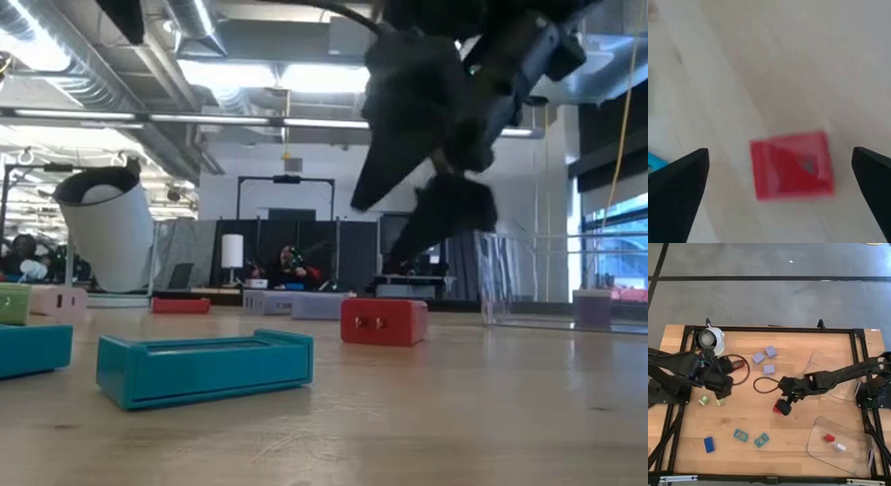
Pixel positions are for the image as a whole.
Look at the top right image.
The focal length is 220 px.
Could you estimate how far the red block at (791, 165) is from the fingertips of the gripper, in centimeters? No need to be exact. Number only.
5
